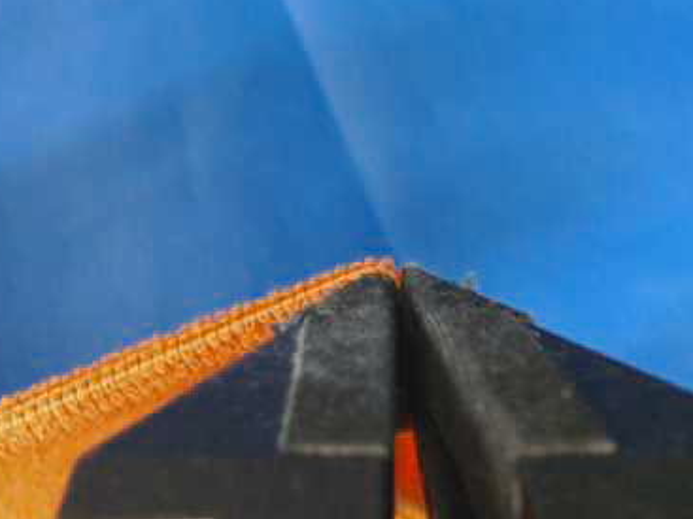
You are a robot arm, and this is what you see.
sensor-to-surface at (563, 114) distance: 26.8 cm.
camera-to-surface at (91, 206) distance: 25.8 cm.
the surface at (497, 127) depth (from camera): 26.7 cm.
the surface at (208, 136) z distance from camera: 26.2 cm.
